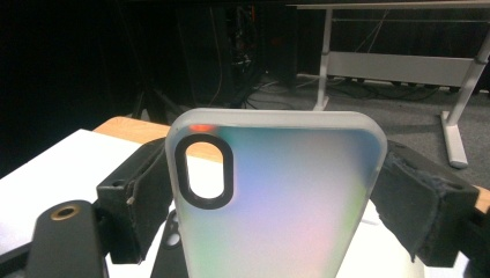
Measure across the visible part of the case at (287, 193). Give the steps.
Real span ≈ 6.3 cm
Endpoints: (173, 193), (370, 193)
Span in pixels = 370 − 173 = 197 px
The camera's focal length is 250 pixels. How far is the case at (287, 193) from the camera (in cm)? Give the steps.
Distance = focal length × real span / span in pixels = 250 × 6.3 / 197 = 8.0 cm
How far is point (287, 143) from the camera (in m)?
0.071
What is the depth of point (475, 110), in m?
1.581
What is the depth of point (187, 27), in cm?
136.0
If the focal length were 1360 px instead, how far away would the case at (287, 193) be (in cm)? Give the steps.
Distance = focal length × real span / span in pixels = 1360 × 6.3 / 197 = 43.5 cm
